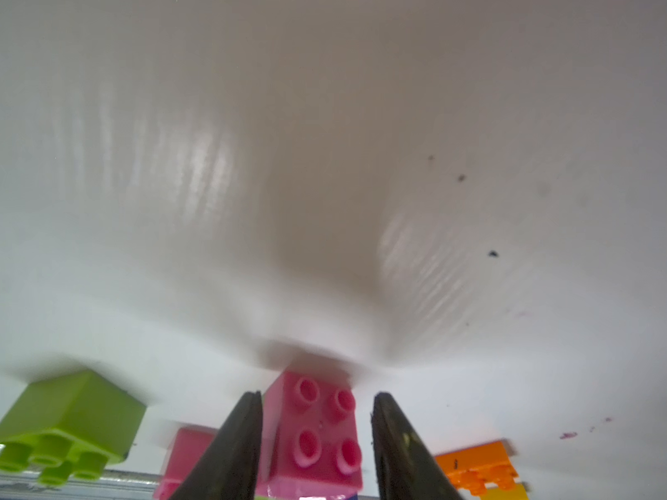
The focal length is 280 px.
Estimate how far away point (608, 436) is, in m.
0.150
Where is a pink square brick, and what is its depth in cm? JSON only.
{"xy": [309, 438], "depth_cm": 8.7}
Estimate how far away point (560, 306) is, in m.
0.084
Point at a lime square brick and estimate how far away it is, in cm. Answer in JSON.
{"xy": [70, 424], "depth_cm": 8.9}
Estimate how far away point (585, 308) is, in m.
0.085
